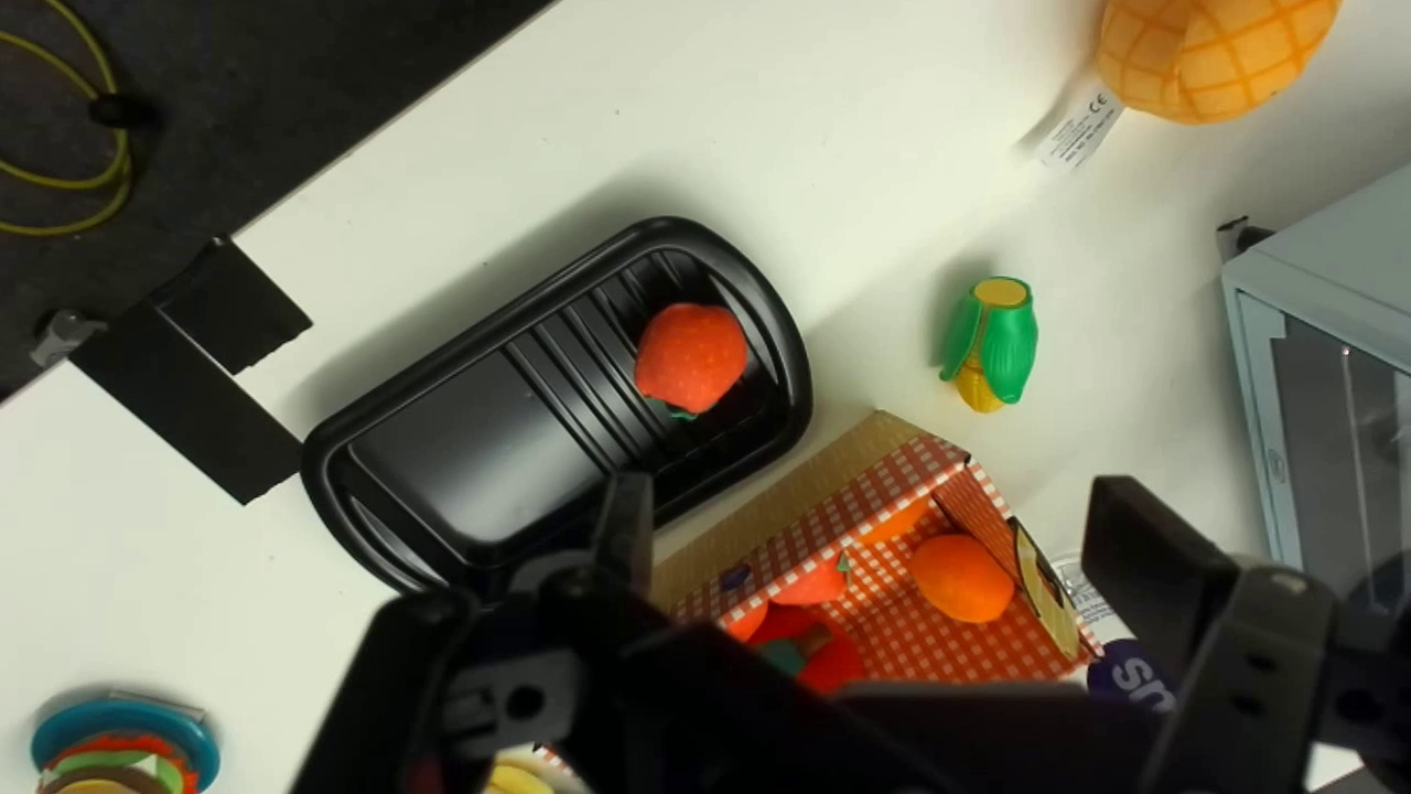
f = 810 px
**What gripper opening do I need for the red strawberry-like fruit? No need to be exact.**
5 cm

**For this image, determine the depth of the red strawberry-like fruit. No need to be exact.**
38 cm

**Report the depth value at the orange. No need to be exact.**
47 cm

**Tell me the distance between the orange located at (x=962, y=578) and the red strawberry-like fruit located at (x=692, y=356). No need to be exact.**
22 cm

